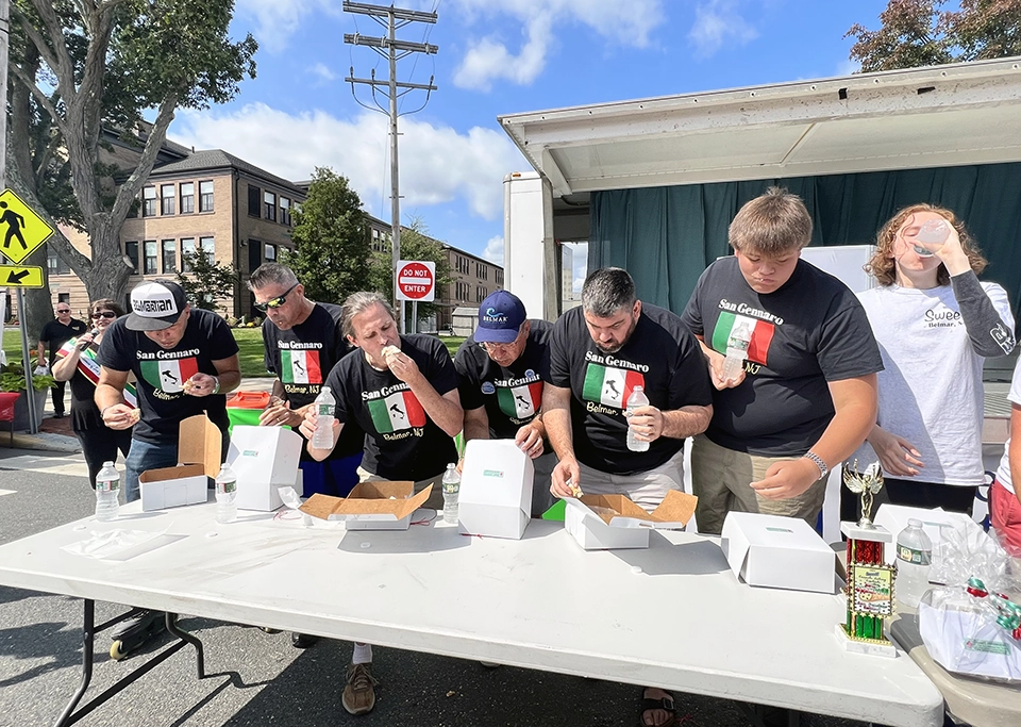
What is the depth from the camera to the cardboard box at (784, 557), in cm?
152.1
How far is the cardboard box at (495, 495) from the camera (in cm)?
192.8
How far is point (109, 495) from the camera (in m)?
2.066
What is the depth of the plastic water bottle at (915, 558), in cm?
143.9
